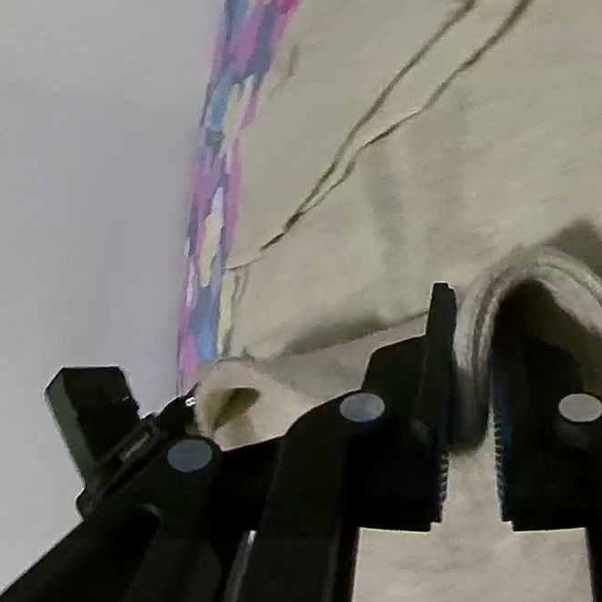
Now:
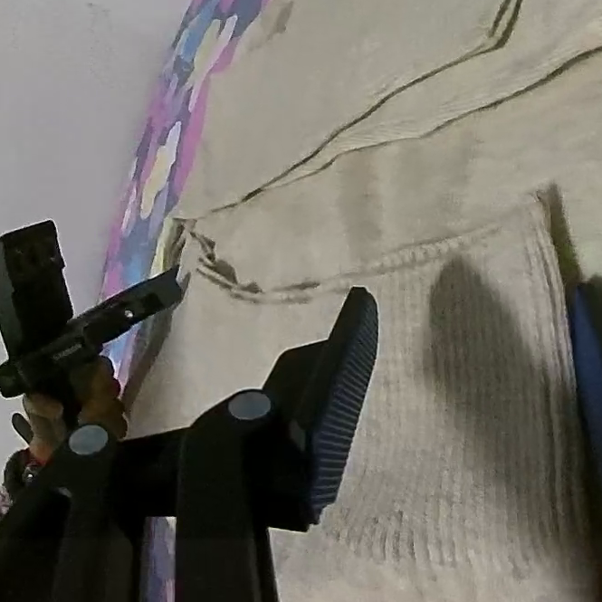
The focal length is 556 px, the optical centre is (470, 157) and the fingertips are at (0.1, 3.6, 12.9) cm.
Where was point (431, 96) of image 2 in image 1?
[425, 70]
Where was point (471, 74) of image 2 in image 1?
[452, 39]
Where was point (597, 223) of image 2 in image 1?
[577, 123]
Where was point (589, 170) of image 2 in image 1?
[560, 79]
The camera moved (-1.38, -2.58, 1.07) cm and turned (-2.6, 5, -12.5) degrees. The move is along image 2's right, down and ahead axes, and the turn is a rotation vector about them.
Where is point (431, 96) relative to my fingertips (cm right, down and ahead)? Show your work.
Match in image 1: (425, 70)
Lens distortion: small
Without the rotation = (425, 70) rotated by (2.6, -5, 12.5) degrees = (399, 30)
Shift in y = 30 − 96 = -66 px
Pixels from centre = 30 − 157 = -127 px
Depth = (focal length × move down − pixels from centre × move ahead) ÷ shift = (556 × (-2.58) − (-127) × 1.07) ÷ (-66) = (-1434.48 − (-135.89)) ÷ (-66) = -1298.59 ÷ (-66) = 19.7 cm
Right of the camera = (x − centre x) × depth ÷ focal length = (431 − 470) × 19.7 ÷ 556 = -1.4 cm
Down from the camera = (y − centre y) × depth ÷ focal length = (96 − 157) × 19.7 ÷ 556 = -2.2 cm
From the fingertips = (right, down, depth) − fingertips = (-1.4, -2.2, 19.7) − (0.1, 3.6, 12.9) = (-1.5, -5.8, 6.8) cm
Would the fingertips close on that exact spot? no
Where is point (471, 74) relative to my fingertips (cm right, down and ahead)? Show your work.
Match in image 1: (452, 39)
Lens distortion: small
Without the rotation = (452, 39) rotated by (2.6, -5, 12.5) degrees = (432, 5)
Shift in y = 5 − 74 = -69 px
Pixels from centre = 5 − 157 = -152 px
Depth = (focal length × move down − pixels from centre × move ahead) ÷ shift = (556 × (-2.58) − (-152) × 1.07) ÷ (-69) = (-1434.48 − (-162.64)) ÷ (-69) = -1271.84 ÷ (-69) = 18.4 cm
Right of the camera = (x − centre x) × depth ÷ focal length = (471 − 470) × 18.4 ÷ 556 = 0.0 cm
Down from the camera = (y − centre y) × depth ÷ focal length = (74 − 157) × 18.4 ÷ 556 = -2.7 cm
From the fingertips = (right, down, depth) − fingertips = (0.0, -2.7, 18.4) − (0.1, 3.6, 12.9) = (-0.1, -6.3, 5.5) cm
Would the fingertips close on that exact spot? no
